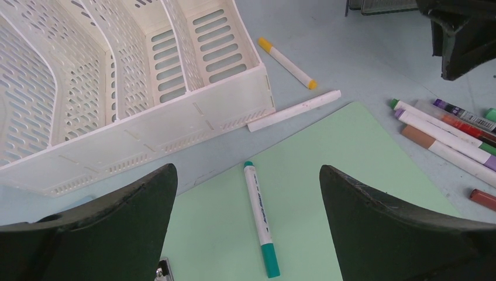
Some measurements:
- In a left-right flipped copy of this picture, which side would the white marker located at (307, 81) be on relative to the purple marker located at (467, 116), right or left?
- right
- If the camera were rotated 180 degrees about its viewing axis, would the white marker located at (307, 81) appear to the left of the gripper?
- yes
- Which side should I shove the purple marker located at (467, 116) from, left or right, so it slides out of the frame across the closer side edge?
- left
